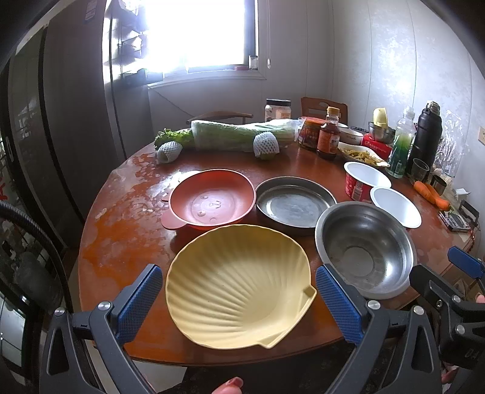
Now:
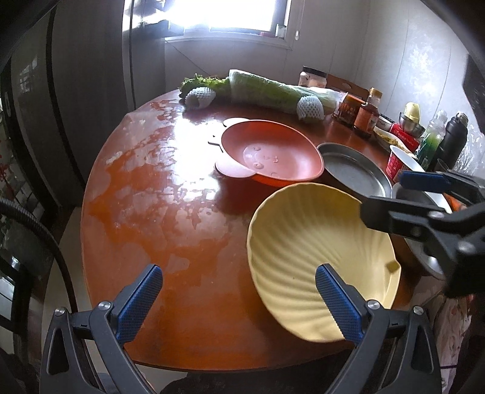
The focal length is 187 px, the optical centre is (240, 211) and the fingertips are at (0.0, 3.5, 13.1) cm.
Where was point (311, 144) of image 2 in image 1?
[250, 185]
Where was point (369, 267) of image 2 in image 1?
[284, 293]
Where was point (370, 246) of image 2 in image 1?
[290, 273]
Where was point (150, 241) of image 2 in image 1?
[120, 276]
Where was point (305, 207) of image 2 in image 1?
[228, 245]
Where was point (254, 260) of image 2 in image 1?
[170, 298]
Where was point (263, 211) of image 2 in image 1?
[184, 253]
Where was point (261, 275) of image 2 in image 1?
[176, 308]
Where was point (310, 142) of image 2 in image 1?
[250, 183]
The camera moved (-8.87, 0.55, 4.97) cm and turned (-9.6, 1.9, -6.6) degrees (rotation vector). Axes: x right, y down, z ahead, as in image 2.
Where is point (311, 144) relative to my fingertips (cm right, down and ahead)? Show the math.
In image 1: (250, 185)
Lens distortion: too large to triangulate
Estimated depth ≈ 24.4 cm
Right of the camera ≈ 10.3 cm
Down from the camera ≈ -9.8 cm
Offset = (right, down, depth) - fingertips = (10.3, -9.8, 24.4) - (0.0, 3.5, 13.1) = (10.3, -13.3, 11.3) cm
Between the fingers? no
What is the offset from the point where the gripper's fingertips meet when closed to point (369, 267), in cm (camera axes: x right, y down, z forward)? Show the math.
In image 1: (284, 293)
Lens distortion: too large to triangulate
Estimated depth ≈ 14.2 cm
Right of the camera ≈ 12.3 cm
Down from the camera ≈ 5.3 cm
Offset = (right, down, depth) - fingertips = (12.3, 5.3, 14.2) - (0.0, 3.5, 13.1) = (12.3, 1.8, 1.1) cm
Between the fingers? no
